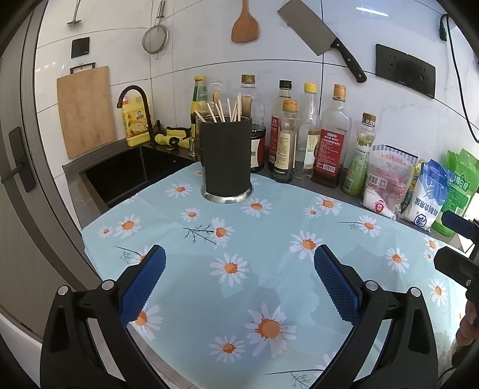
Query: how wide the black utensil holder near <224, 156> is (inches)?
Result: 3.9 inches
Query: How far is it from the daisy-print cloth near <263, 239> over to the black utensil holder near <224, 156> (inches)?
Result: 6.4 inches
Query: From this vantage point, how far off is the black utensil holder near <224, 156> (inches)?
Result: 13.1 inches
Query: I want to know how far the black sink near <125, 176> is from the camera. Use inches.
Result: 28.7 inches
